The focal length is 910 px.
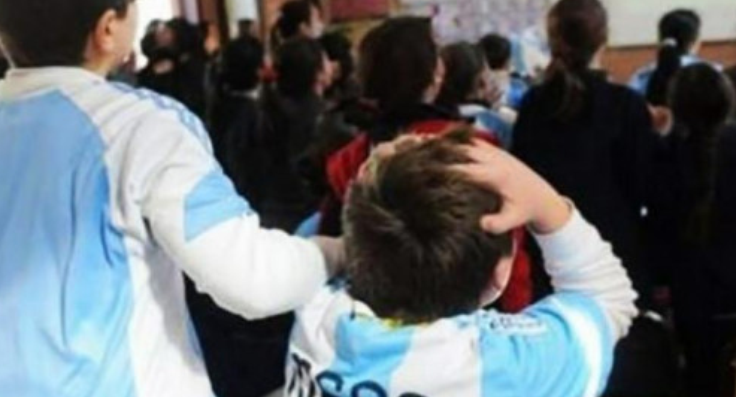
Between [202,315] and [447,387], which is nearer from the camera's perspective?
[447,387]

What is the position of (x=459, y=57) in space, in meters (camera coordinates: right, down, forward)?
(0.25, -0.39, 2.47)

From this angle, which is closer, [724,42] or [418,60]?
[418,60]

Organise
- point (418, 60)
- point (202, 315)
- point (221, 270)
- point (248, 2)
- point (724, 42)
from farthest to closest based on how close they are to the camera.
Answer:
point (248, 2)
point (724, 42)
point (202, 315)
point (418, 60)
point (221, 270)

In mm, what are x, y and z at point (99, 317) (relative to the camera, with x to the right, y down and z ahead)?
(-277, 122, 933)

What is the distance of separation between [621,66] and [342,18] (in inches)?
91.6

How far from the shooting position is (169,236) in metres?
0.89

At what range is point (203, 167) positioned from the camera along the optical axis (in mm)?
907

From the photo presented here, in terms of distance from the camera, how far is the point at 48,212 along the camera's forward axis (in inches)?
35.8

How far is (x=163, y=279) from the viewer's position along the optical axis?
1.00 metres

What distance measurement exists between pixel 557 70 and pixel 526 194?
131cm

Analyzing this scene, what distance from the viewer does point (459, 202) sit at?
0.89 meters

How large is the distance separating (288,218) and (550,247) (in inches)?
77.8

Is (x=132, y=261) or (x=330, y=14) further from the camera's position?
(x=330, y=14)

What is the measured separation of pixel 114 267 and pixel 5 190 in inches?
5.3

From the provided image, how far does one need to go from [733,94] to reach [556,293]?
1527mm

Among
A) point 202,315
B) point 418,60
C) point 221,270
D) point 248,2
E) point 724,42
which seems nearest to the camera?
point 221,270

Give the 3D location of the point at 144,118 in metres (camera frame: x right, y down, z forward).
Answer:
(-0.23, -0.08, 0.92)

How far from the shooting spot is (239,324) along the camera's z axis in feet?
7.68

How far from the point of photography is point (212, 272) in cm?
88

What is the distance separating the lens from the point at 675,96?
232 cm

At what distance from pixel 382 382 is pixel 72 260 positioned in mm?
336

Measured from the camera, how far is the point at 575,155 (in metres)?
2.16
